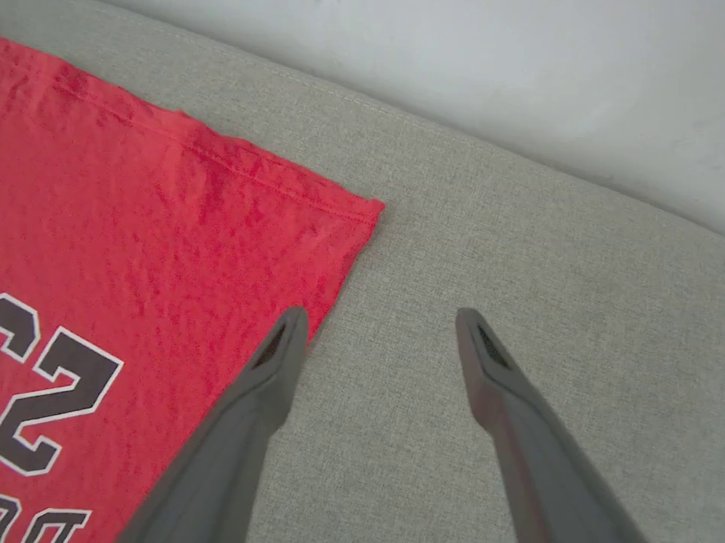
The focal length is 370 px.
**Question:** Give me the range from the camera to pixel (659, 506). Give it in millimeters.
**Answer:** About 231 mm.

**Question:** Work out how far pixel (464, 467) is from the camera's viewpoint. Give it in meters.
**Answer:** About 0.228 m.

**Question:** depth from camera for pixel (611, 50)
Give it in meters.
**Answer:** About 0.214 m.

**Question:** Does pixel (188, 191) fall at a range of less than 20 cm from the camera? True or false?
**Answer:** False.

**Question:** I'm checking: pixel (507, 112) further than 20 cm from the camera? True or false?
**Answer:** True.

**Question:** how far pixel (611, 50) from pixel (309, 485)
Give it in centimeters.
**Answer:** About 32.0 cm.

